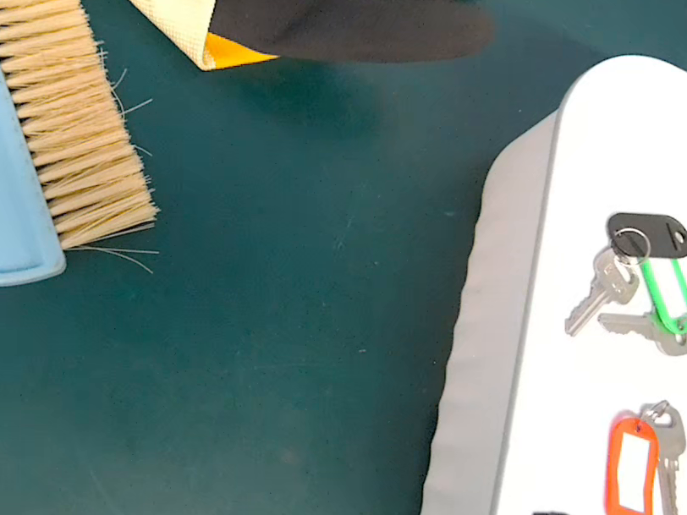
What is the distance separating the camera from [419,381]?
0.25 m

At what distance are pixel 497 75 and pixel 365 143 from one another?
81 mm

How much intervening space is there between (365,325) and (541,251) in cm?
7.6

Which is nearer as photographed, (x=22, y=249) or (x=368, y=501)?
(x=22, y=249)

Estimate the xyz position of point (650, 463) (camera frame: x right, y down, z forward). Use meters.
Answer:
(0.130, 0.082, 0.283)

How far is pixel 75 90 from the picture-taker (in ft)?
0.67

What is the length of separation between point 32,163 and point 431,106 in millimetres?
176

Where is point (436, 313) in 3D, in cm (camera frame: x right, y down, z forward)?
(3.7, 2.1, 25.7)

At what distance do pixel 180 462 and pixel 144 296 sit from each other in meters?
0.06

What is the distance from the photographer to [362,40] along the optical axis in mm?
218

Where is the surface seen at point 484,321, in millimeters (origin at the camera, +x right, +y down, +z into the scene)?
(51, 21, 230)

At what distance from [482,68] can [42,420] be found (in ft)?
0.79

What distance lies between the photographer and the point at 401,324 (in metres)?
0.25

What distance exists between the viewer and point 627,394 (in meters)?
0.28

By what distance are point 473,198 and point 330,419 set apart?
0.371 ft

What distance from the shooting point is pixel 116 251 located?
205 millimetres

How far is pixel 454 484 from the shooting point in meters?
0.21

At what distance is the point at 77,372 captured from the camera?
0.20 metres

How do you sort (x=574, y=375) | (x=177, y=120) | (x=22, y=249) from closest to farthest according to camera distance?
(x=22, y=249) < (x=177, y=120) < (x=574, y=375)

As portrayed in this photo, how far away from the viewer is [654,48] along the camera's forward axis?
33.0cm

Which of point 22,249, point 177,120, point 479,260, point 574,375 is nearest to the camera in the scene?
point 22,249

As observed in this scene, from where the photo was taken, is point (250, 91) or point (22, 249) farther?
point (250, 91)

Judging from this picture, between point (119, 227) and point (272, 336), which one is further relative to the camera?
point (272, 336)
